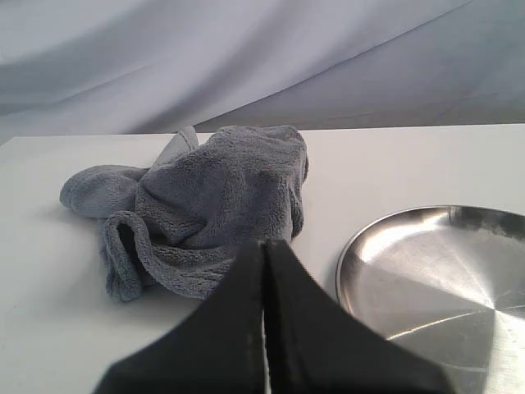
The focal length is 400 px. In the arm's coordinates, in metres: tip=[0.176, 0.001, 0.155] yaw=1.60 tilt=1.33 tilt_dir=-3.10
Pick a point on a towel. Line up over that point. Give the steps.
Towel: at (209, 206)
Where the gripper would land: below the image
Error right in the image ≈ -0.055 m
Error up in the image ≈ 0.214 m
Image right, in the arm's axes = (cos(yaw), sin(yaw)) = (cos(1.60), sin(1.60)) = (-0.029, 1.000)
Image up, in the arm's axes = (-sin(yaw), cos(yaw)) = (-1.000, -0.029)
Move = error right × image right + error up × image up = -0.055 × (-0.029, 1.000) + 0.214 × (-1.000, -0.029) = (-0.212, -0.061) m
Target = tip + move = (0.176, 0.001) + (-0.212, -0.061) = (-0.036, -0.060) m
Distance to move = √((-0.212)² + (-0.061)²) = 0.221 m
Lined up before moving (within 0.02 m)? 0.221 ≥ 0.02, so no
